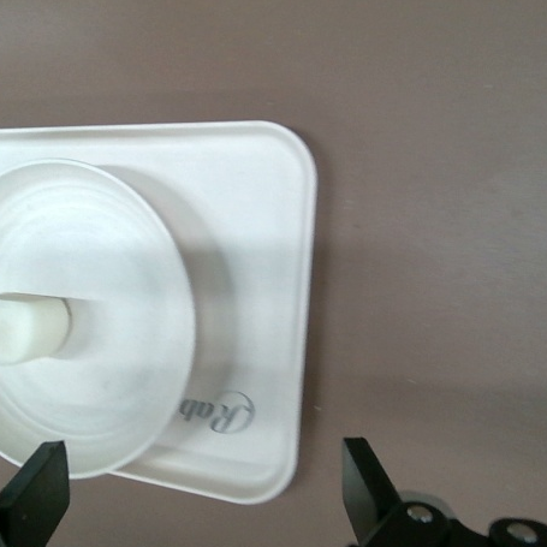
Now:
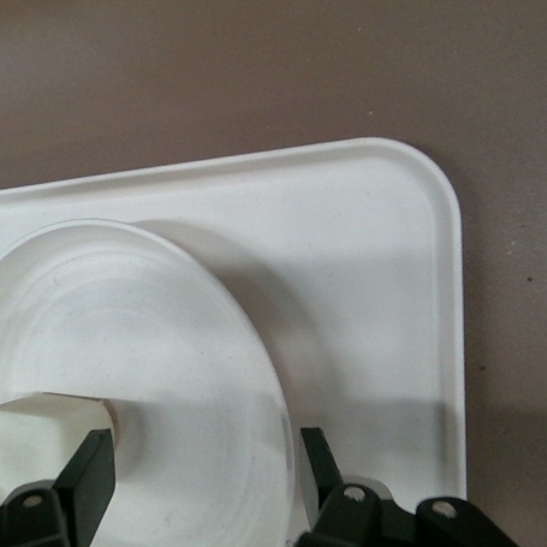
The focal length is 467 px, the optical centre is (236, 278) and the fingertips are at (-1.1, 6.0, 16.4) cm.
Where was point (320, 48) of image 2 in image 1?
[238, 51]
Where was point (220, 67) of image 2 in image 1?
[167, 55]
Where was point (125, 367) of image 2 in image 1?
[81, 275]
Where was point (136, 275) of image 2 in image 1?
[94, 206]
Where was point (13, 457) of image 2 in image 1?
out of view
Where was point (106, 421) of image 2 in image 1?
[64, 313]
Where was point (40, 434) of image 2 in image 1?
[15, 314]
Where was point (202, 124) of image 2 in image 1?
[151, 96]
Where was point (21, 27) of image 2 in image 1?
out of view
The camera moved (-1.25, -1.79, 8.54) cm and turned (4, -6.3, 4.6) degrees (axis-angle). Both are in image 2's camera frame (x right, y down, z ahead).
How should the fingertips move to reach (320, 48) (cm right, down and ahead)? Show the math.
Same point in image 1: (238, 51)
Lens distortion: small
With the camera's turn undone = (238, 51) rotated by (-4, 6.3, -4.6) degrees = (272, 88)
Parallax in x = 272 - 320 = -48 px
Pixels from centre = 272 - 236 = 36 px
Depth = (focal length * move right - pixels from centre * move ahead) / parallax = (467 * (-1.25) - 36 * 8.54) / (-48) = (-583.75 - 307.44) / (-48) = -891.19 / (-48) = 18.6 cm
Right of the camera = (x - centre x) * depth / focal length = (320 - 236) * 18.6 / 467 = 3.3 cm
Down from the camera = (y - centre y) * depth / focal length = (48 - 278) * 18.6 / 467 = -9.2 cm
Offset = (right, down, depth) - fingertips = (3.3, -9.2, 18.6) - (-1.1, 6.0, 16.4) = (4.4, -15.2, 2.2) cm
Between the fingers? no
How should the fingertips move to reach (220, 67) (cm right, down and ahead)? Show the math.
Same point in image 1: (167, 55)
Lens distortion: small
With the camera's turn undone = (167, 55) rotated by (-4, 6.3, -4.6) degrees = (204, 100)
Parallax in y = 100 - 67 = 33 px
Pixels from centre = 100 - 278 = -178 px
Depth = (focal length * move down - pixels from centre * move ahead) / parallax = (467 * (-1.79) - (-178) * 8.54) / 33 = (-835.93 - (-1520.12)) / 33 = 684.19 / 33 = 20.7 cm
Right of the camera = (x - centre x) * depth / focal length = (220 - 236) * 20.7 / 467 = -0.7 cm
Down from the camera = (y - centre y) * depth / focal length = (67 - 278) * 20.7 / 467 = -9.4 cm
Offset = (right, down, depth) - fingertips = (-0.7, -9.4, 20.7) - (-1.1, 6.0, 16.4) = (0.4, -15.4, 4.3) cm
Between the fingers? no
